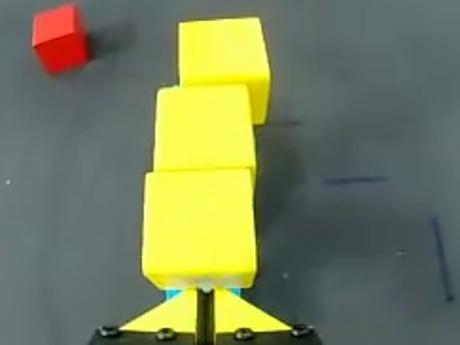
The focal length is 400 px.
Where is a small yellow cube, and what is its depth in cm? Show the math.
Pixel: (201, 122)
Edge pixels: (156, 132), (252, 132)
Size in pixels = 252 - 156 = 96 px
Physical size ~ 2.8 cm
Distance = focal length * physical size / size in pixels = 400 * 2.8 / 96 = 11.7 cm
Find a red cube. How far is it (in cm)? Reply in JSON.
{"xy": [59, 36], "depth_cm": 22.9}
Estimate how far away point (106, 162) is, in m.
0.216
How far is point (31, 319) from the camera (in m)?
0.174
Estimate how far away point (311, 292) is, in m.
0.177
